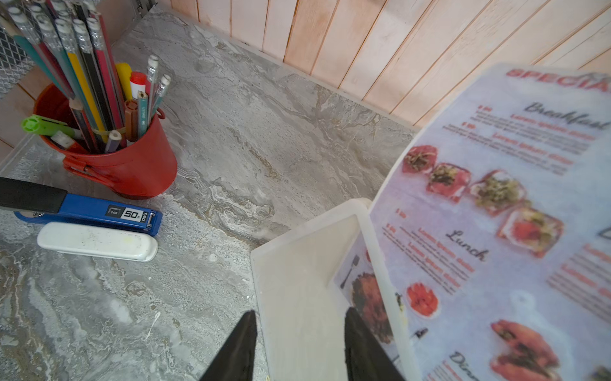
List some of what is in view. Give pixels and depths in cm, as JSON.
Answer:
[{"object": "lilac menu", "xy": [498, 216], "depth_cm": 11.3}]

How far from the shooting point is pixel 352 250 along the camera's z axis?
152 mm

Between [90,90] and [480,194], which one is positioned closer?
[480,194]

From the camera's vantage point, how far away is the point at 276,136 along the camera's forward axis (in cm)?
39.2

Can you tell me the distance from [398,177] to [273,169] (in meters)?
0.250

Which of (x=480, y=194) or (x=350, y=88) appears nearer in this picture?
(x=480, y=194)

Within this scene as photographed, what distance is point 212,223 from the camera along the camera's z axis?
1.020 feet

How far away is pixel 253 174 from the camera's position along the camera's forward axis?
1.164ft

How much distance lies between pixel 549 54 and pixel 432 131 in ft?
1.413

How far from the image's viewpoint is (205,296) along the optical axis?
27.9cm

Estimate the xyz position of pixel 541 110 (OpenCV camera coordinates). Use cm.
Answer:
(12.5, -4.0, 11.9)

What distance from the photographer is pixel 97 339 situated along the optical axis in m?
0.233

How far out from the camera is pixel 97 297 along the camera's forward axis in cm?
24.5

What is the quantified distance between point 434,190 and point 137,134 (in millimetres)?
267

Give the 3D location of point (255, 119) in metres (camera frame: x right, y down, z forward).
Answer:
(-0.090, -0.120, 0.391)

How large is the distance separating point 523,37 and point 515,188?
0.420m

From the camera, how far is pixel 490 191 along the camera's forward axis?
0.386 ft

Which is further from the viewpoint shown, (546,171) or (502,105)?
(502,105)
